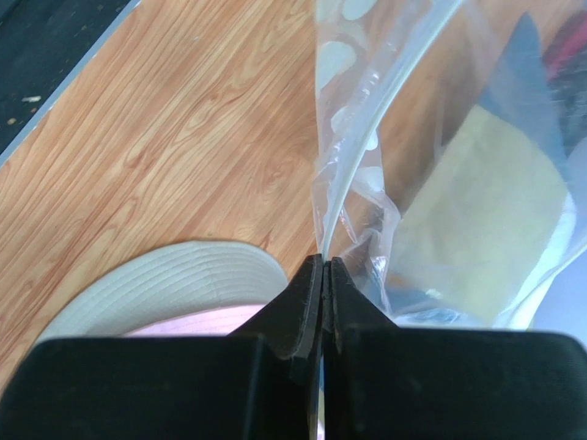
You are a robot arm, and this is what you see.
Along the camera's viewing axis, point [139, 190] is 28.8 centimetres out.
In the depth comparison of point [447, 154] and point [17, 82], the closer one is point [17, 82].
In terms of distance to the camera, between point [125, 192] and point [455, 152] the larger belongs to point [455, 152].
